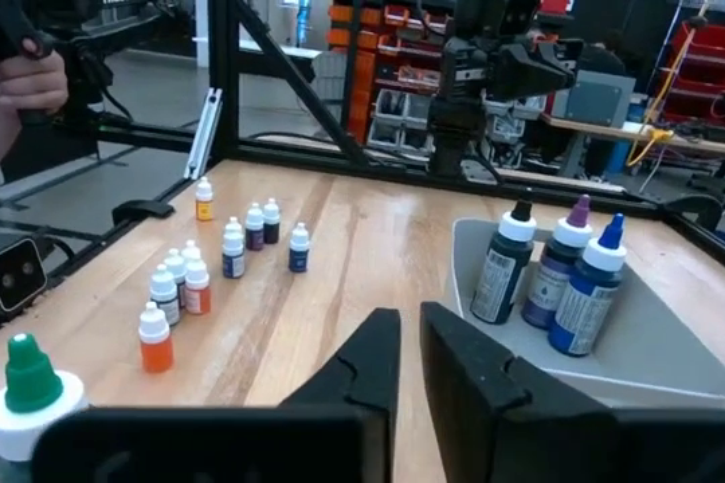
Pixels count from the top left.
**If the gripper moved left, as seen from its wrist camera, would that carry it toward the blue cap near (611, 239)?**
No

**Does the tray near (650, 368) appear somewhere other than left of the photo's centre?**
Yes

